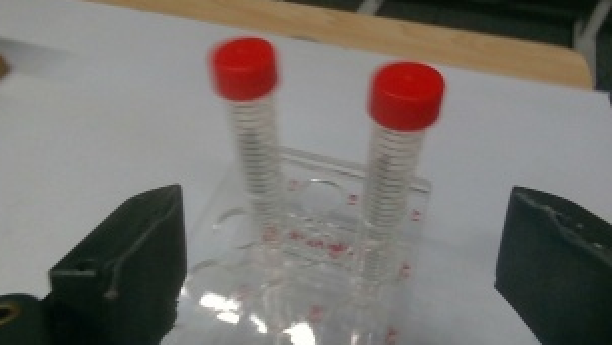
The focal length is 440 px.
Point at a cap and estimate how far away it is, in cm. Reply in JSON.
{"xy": [410, 85], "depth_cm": 11.8}
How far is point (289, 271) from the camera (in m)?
0.222
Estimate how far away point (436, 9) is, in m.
1.635
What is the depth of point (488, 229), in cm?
24.0
